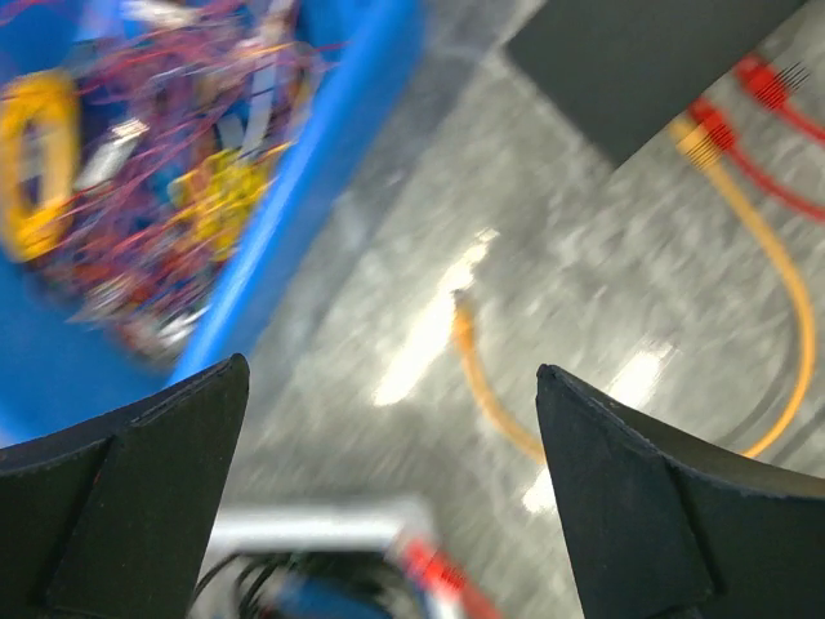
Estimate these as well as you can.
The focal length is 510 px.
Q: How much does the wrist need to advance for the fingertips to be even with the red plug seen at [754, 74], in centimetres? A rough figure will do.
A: Around 20 cm.
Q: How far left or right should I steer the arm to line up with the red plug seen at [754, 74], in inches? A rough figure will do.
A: Right 8 in.
